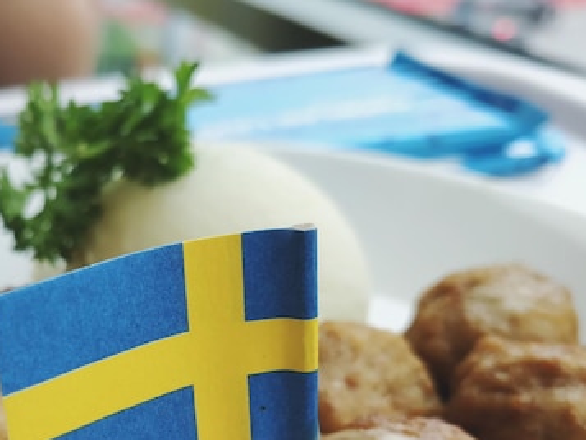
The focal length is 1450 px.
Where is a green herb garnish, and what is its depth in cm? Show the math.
Location: (91, 158)
Opposite edges: (4, 222), (196, 68)
Apparent size = sqrt((196 - 4)**2 + (222 - 68)**2) = 246 px
Physical size ~ 3.7 cm
Depth = focal length * physical size / apparent size = 1450 * 3.7 / 246 = 21.8 cm
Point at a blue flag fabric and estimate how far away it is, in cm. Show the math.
Location: (155, 366)
Opposite edges: (10, 439), (315, 291)
Apparent size = sqrt((315 - 10)**2 + (439 - 291)**2) = 339 px
Physical size ~ 3.6 cm
Depth = focal length * physical size / apparent size = 1450 * 3.6 / 339 = 15.4 cm
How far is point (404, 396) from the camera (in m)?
0.193
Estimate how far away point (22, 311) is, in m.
0.144
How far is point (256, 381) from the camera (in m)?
0.160
